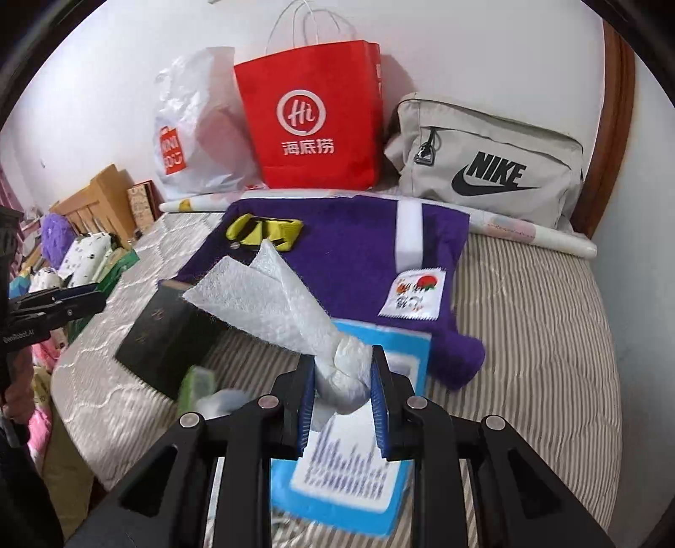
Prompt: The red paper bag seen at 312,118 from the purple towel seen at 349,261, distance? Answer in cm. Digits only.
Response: 25.0

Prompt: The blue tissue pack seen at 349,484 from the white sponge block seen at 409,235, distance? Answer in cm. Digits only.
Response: 24.2

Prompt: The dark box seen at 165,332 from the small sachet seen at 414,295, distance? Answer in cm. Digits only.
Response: 26.1

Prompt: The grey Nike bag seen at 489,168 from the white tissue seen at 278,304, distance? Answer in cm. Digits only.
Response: 36.3

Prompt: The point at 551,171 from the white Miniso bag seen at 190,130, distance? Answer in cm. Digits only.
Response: 61.1

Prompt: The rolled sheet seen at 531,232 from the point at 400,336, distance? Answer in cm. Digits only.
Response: 29.2

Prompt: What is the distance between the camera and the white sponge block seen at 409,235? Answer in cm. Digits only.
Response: 27.5

